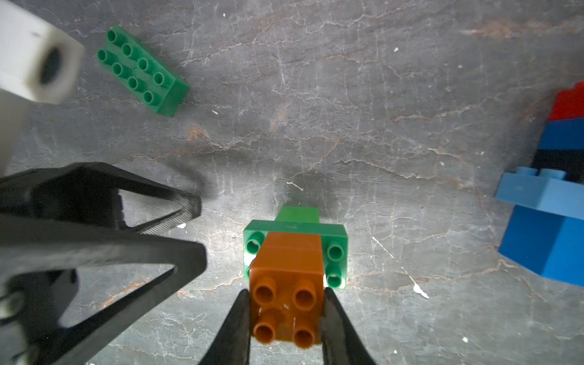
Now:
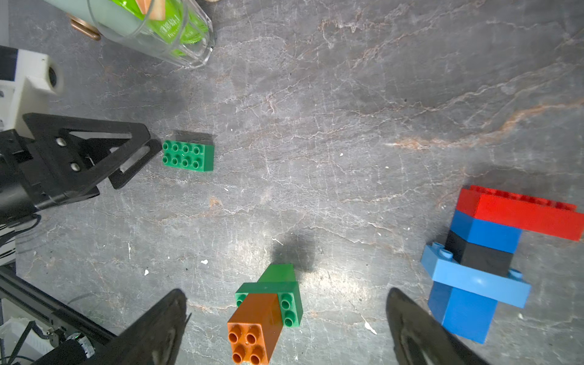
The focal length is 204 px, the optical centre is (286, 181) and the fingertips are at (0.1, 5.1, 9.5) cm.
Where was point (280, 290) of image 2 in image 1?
[322, 232]
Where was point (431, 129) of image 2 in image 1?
[527, 6]
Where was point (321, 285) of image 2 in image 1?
[357, 241]
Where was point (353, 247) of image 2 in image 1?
[405, 185]
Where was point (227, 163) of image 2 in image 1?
[216, 71]
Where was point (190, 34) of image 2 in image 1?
out of view
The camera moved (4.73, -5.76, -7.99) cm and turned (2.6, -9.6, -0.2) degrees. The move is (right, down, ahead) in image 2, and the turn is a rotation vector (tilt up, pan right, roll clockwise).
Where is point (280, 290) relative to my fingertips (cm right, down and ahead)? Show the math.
Same point in image 1: (322, 232)
Lens distortion: small
Corrected for the turn = (322, 232) rotated by (-2.6, 9.6, 0.2) degrees = (359, 245)
Shift in x = 359 - 280 = 79 px
Pixels from centre = 359 - 286 = 73 px
Depth = (focal length · move right - pixels from centre · move ahead) / shift = (204 · 4.73 - 73 · (-7.99)) / 79 = (964.92 - (-583.27)) / 79 = 1548.19 / 79 = 19.6 cm
Right of the camera ≈ -0.5 cm
Down from the camera ≈ 9.8 cm
Offset = (right, down, depth) - fingertips = (-0.5, 9.8, 19.6) - (0.1, 5.1, 9.5) = (-0.6, 4.7, 10.1) cm
Is that point where the fingertips would close? no
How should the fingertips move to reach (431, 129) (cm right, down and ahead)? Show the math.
Same point in image 1: (527, 6)
Lens distortion: small
Corrected for the turn = (527, 6) rotated by (-2.6, 9.6, 0.2) degrees = (616, -19)
Shift in x = 616 - 431 = 185 px
Pixels from centre = 616 - 286 = 330 px
Depth = (focal length · move right - pixels from centre · move ahead) / shift = (204 · 4.73 - 330 · (-7.99)) / 185 = (964.92 - (-2636.7)) / 185 = 3601.62 / 185 = 19.5 cm
Right of the camera ≈ 13.9 cm
Down from the camera ≈ -4.7 cm
Offset = (right, down, depth) - fingertips = (13.9, -4.7, 19.5) - (0.1, 5.1, 9.5) = (13.8, -9.8, 10.0) cm
Is that point where the fingertips would close? no
